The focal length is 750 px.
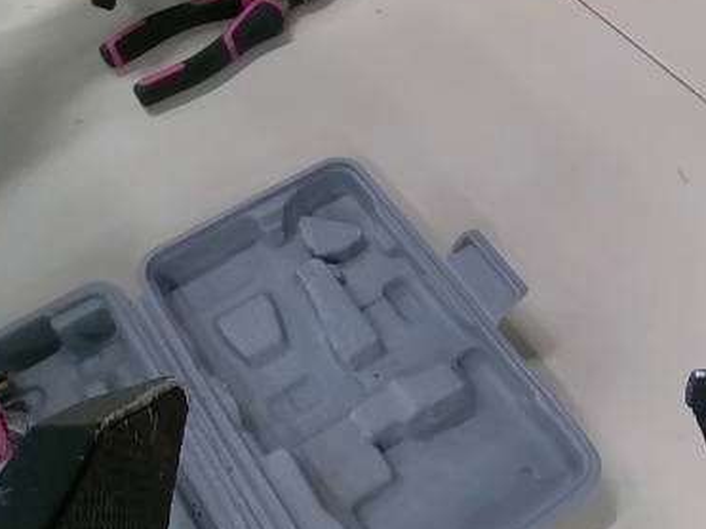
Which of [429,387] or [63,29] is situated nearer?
[429,387]

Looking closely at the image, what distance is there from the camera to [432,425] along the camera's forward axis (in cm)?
31.1

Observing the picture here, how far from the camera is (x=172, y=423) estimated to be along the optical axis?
0.096 m

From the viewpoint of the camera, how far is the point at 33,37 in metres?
0.469

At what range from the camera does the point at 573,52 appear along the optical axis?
0.451 meters

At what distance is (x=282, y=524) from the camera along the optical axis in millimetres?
282

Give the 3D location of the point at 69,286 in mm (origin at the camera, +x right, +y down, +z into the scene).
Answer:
(-140, 11, 373)

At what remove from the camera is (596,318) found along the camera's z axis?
34.8 cm

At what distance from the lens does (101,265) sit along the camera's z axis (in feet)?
1.240

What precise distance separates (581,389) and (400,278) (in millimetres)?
96

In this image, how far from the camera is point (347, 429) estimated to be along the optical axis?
31.1 centimetres

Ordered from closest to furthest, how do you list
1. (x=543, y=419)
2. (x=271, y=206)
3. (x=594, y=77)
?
1. (x=543, y=419)
2. (x=271, y=206)
3. (x=594, y=77)

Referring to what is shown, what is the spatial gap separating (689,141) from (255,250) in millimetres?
243

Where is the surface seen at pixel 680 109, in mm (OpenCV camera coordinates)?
(184, -87, 423)

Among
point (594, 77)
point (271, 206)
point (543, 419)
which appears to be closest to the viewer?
point (543, 419)

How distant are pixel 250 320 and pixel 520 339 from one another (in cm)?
12.5

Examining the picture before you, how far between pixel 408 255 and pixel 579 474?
0.413ft

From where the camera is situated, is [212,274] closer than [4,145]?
Yes

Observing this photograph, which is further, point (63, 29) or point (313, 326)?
point (63, 29)

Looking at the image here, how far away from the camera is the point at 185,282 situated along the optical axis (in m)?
0.357

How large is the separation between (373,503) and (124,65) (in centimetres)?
29.8

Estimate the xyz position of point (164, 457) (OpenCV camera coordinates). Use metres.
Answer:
(-0.024, 0.024, 0.092)

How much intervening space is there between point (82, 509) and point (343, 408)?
0.256 meters
